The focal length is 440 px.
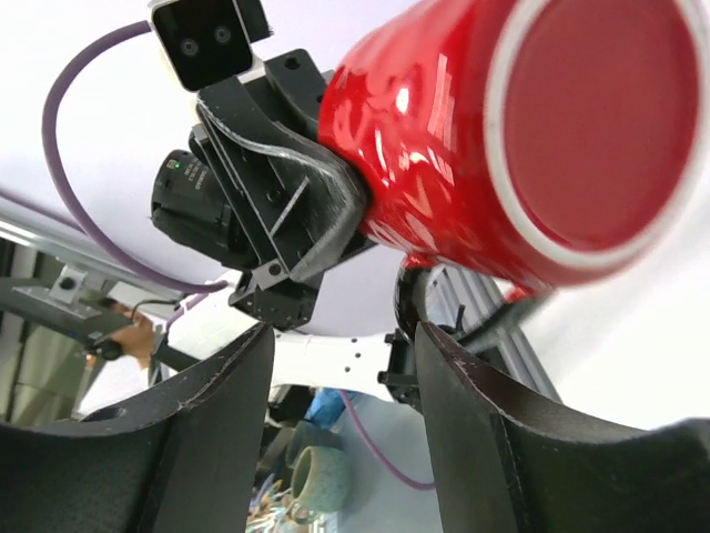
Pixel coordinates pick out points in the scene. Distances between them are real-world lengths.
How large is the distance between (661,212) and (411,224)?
6.1cm

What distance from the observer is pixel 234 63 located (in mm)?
230

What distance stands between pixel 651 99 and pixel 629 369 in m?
0.360

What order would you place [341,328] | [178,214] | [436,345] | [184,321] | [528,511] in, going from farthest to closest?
[341,328] → [184,321] → [178,214] → [436,345] → [528,511]

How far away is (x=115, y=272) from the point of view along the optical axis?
0.751m

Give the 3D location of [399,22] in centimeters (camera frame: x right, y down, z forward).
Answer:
(1.2, -6.6, 11.6)

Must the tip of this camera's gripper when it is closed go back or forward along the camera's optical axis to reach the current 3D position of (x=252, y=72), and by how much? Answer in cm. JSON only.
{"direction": "forward", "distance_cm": 8.0}

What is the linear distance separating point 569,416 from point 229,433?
69 mm

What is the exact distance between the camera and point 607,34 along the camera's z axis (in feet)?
0.297

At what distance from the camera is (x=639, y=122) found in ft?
0.322

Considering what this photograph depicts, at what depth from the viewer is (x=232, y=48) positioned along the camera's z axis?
0.226 m

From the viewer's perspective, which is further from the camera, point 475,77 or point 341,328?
point 341,328

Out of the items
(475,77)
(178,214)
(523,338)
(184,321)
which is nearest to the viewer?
(475,77)

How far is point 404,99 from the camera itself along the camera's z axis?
0.328 ft

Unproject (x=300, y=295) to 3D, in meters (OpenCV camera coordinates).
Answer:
(-0.041, 0.019, 0.323)

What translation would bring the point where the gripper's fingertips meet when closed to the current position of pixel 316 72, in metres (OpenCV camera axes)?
(-0.014, -0.112, 0.053)

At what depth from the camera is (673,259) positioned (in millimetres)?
386

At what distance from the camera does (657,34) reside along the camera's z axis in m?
0.095

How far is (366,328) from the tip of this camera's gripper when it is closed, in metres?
0.713

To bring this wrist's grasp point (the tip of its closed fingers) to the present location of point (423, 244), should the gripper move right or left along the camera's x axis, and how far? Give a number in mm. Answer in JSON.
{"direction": "right", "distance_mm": 23}

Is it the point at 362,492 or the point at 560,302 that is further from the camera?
the point at 362,492

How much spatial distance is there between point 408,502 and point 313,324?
361mm

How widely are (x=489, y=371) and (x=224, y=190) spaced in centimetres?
16.1

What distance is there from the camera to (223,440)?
0.297 ft

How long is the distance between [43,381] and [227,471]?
5159mm

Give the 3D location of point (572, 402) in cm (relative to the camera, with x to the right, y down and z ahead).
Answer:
(21.5, 13.0, 42.5)
